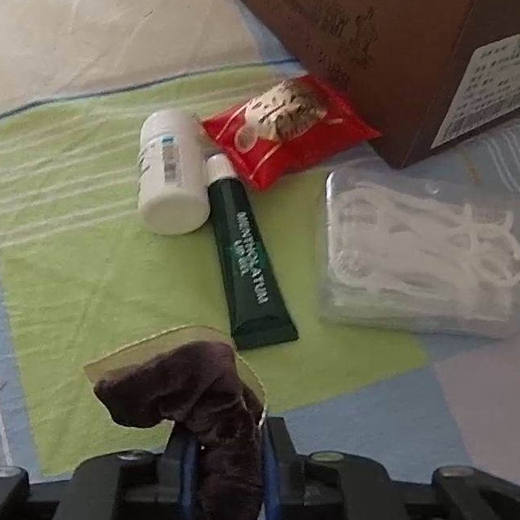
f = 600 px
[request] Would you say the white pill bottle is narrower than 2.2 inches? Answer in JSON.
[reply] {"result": true}
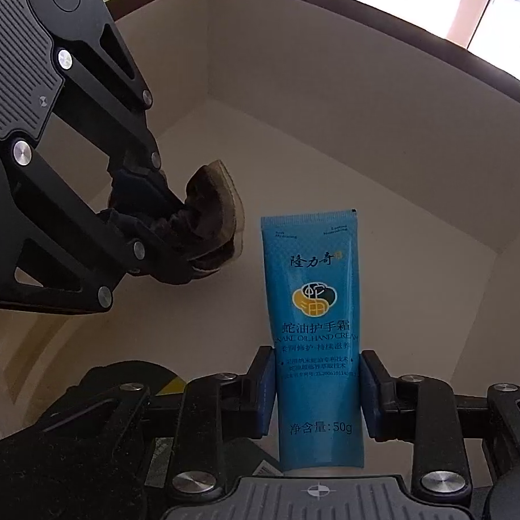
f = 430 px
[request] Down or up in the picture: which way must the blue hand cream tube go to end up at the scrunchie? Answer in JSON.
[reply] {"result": "up"}
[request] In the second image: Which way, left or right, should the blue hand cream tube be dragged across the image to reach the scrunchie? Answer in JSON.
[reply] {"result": "left"}
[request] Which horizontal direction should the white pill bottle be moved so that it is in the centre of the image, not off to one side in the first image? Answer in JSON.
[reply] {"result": "right"}
